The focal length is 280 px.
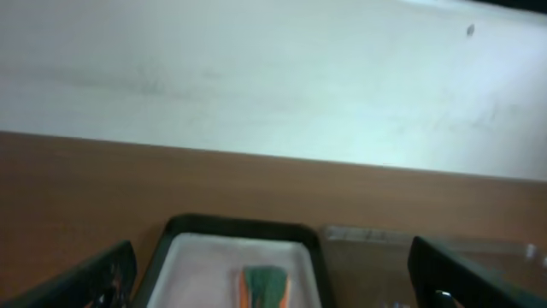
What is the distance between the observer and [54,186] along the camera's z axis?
423 millimetres

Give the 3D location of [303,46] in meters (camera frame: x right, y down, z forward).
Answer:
(0.060, -0.221, 0.567)

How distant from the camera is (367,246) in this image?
411mm

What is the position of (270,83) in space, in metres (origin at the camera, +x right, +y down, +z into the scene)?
(-0.009, -0.151, 0.589)

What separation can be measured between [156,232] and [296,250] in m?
0.19

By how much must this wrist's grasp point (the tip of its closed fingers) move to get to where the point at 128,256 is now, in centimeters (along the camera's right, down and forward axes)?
(-4.7, 0.0, -0.4)

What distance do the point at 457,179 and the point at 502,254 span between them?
30.2cm

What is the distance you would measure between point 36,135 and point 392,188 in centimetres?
75.4

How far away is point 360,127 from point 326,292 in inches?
17.37

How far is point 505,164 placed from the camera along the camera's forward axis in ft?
2.49

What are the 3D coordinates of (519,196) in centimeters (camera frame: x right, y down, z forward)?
(60.0, 10.2, 67.3)

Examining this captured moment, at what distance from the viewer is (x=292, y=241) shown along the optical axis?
1.212ft

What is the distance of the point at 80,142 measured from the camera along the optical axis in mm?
566

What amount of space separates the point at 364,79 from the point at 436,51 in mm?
169

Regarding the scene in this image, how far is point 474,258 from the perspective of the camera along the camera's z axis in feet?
1.39

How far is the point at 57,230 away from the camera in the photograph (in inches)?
13.60

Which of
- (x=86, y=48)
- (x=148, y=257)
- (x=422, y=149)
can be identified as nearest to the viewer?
(x=148, y=257)

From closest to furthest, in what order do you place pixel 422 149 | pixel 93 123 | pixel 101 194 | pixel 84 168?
pixel 101 194
pixel 84 168
pixel 93 123
pixel 422 149

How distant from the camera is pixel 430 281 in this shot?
83 mm

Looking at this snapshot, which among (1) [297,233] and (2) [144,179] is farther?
(2) [144,179]

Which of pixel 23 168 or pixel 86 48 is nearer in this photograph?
pixel 23 168

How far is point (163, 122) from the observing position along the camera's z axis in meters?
0.60

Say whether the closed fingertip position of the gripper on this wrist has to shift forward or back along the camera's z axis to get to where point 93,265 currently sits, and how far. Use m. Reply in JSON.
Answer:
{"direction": "back", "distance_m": 0.021}

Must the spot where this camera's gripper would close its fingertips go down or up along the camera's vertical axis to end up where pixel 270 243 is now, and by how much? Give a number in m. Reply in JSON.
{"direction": "down", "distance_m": 0.083}

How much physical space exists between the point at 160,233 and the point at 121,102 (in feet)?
1.09

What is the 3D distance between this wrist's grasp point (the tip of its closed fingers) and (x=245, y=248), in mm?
273

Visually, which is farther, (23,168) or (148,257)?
(23,168)
